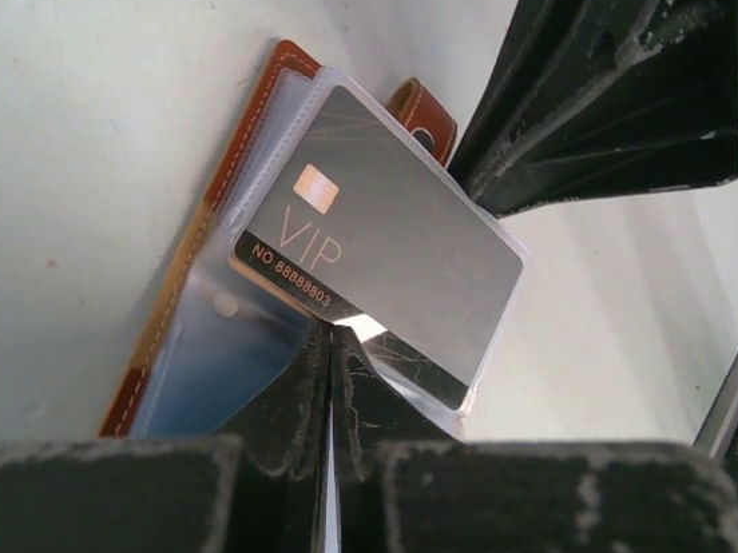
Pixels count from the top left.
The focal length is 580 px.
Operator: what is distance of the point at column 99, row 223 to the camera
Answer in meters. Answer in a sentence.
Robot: The estimated depth of the point at column 99, row 223 from the camera is 0.123 meters.
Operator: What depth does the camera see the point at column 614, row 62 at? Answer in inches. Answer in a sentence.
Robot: In this image, the depth of the point at column 614, row 62 is roughly 4.7 inches.
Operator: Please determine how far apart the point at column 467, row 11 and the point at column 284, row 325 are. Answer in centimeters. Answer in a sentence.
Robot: A straight line from the point at column 467, row 11 to the point at column 284, row 325 would be 15.7 centimeters long.
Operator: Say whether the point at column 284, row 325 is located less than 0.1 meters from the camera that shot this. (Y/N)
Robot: N
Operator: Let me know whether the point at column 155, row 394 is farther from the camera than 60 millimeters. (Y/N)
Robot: Y
